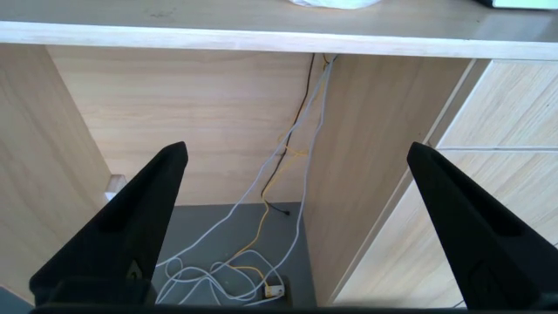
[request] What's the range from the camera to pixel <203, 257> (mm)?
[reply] 1088
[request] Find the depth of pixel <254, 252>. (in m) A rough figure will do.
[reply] 1.11
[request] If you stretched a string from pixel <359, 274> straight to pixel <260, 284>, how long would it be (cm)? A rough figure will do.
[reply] 47
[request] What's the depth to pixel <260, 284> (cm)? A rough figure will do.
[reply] 104
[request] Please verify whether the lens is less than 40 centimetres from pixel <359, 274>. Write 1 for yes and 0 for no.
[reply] 0
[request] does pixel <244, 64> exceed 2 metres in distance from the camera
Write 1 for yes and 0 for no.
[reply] 0
